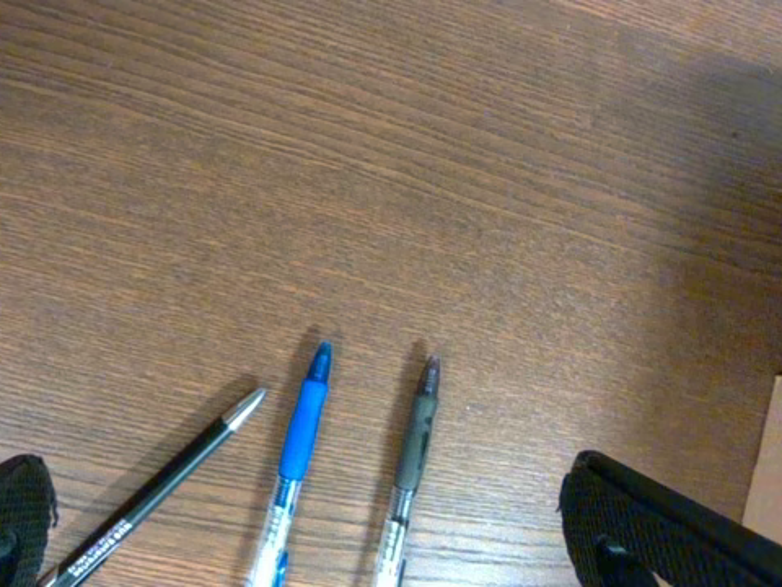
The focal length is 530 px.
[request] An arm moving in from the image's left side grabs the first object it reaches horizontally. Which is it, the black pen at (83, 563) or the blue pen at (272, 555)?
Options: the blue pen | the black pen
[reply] the black pen
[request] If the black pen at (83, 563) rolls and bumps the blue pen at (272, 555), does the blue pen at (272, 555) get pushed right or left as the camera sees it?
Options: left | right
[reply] right
